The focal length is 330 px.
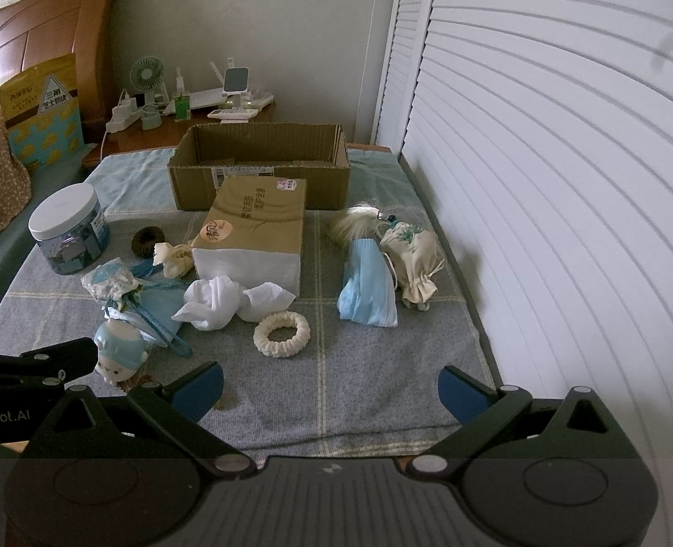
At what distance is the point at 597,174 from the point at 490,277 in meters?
0.17

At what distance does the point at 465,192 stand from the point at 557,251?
17.6cm

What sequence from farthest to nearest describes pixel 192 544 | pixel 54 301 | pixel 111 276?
pixel 54 301 > pixel 111 276 > pixel 192 544

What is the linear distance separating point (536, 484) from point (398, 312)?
0.27 metres

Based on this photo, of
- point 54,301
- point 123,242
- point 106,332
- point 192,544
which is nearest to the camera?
point 192,544

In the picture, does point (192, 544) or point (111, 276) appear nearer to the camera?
point (192, 544)

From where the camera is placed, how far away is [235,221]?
0.29 metres

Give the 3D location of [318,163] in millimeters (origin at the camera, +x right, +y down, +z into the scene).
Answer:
(-28, -172, 502)

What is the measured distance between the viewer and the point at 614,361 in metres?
0.15

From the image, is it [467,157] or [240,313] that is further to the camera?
[467,157]

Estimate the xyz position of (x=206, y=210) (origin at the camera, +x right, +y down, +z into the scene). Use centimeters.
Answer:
(-16.9, -8.3, 40.9)

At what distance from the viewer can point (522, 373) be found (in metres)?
0.25

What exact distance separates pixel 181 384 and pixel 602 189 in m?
0.26

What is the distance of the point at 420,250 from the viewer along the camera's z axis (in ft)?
1.00

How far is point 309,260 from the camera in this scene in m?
0.36

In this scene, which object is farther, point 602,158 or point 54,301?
point 54,301

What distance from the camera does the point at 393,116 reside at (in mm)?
812

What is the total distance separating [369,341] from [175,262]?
8.04 inches

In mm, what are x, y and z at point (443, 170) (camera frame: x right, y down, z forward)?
(149, -144, 433)

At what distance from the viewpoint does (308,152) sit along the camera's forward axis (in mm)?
495

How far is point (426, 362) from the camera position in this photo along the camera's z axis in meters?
0.28

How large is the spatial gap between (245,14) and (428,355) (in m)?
1.06

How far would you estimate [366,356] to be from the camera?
27.5 centimetres
